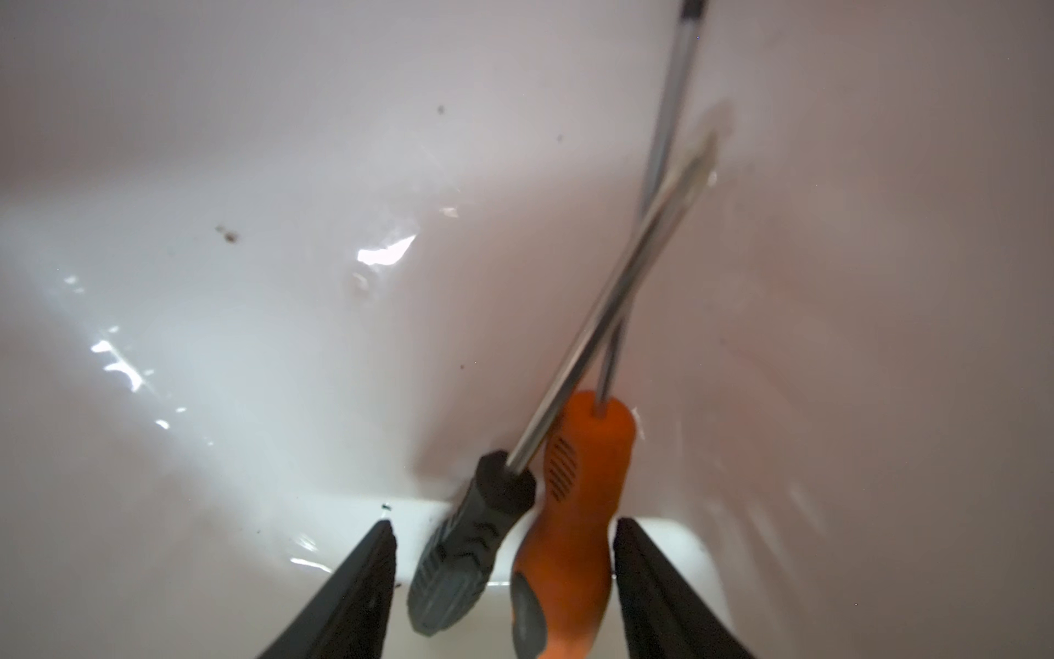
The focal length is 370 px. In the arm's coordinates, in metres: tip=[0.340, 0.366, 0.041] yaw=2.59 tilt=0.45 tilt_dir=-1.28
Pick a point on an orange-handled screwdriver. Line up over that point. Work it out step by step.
Orange-handled screwdriver: pixel (561, 566)
Going straight down, the gripper lands at: (523, 526)
Gap right in the picture: about 0.011 m
Gap up in the picture: about -0.005 m
Picture right, in the arm's axes = (cos(yaw), sin(yaw)) = (cos(2.59), sin(2.59)) = (-0.852, 0.524)
Picture up, in the arm's axes = (-sin(yaw), cos(yaw)) = (-0.524, -0.852)
Move = gap right * picture right + gap up * picture up = 0.011 * (-0.852, 0.524) + (-0.005) * (-0.524, -0.852) = (-0.007, 0.010) m
Goal = tip + move = (0.340, 0.366) + (-0.007, 0.010) = (0.333, 0.376) m
Distance to move = sqrt((-0.007)^2 + 0.010^2) = 0.012 m
Already lined up (within 0.02 m)? 0.012 < 0.02, so yes
